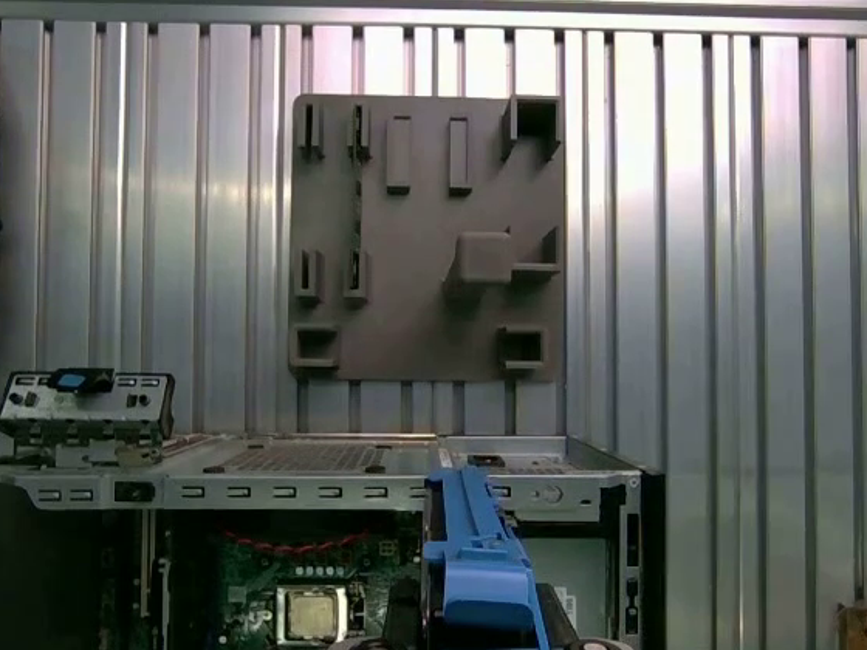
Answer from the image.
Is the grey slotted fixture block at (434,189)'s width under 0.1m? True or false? false
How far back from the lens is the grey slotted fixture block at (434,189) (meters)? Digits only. 0.464
